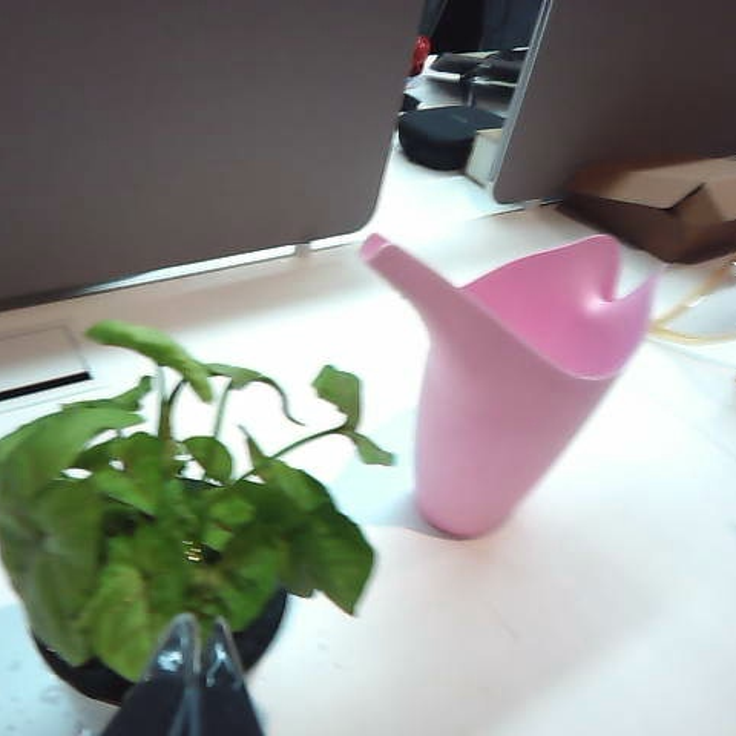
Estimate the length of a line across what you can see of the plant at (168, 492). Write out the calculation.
Real size ≈ 12.9 cm
Opposite edges: (129, 678), (197, 361)
Apparent size = √((197 - 129)² + (678 - 361)²) = 324 px
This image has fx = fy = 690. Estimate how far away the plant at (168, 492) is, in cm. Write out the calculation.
Distance = focal length · real size / apparent size = 690 · 12.9 / 324 = 27.5 cm
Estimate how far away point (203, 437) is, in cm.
35.2
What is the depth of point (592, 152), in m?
1.021
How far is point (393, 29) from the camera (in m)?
0.737
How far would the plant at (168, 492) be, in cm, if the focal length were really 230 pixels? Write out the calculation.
Distance = focal length · real size / apparent size = 230 · 12.9 / 324 = 9.2 cm
